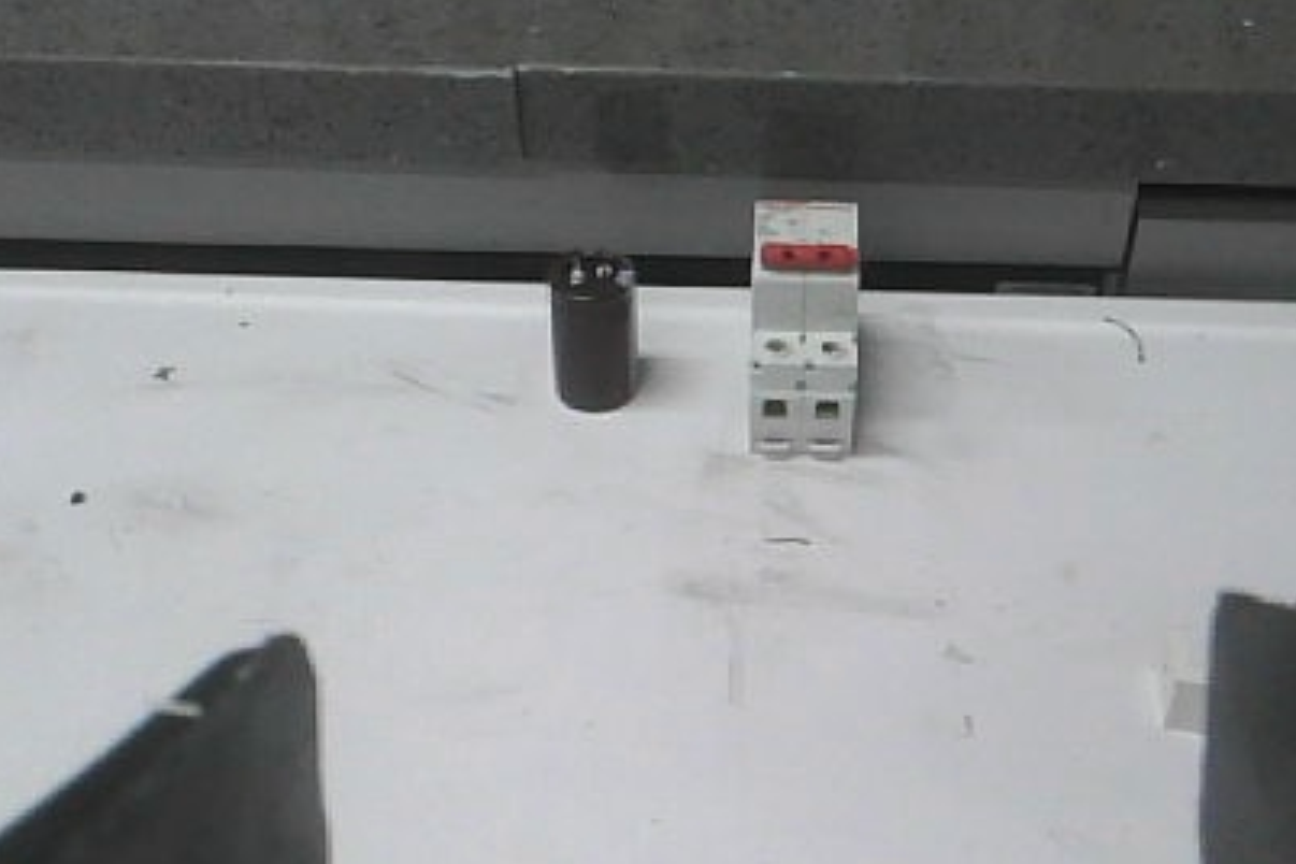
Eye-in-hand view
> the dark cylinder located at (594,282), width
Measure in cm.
The dark cylinder located at (594,282): about 2.9 centimetres.
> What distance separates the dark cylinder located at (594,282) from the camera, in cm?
It's roughly 53.5 centimetres from the lens.
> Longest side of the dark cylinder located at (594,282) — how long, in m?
close to 0.057 metres
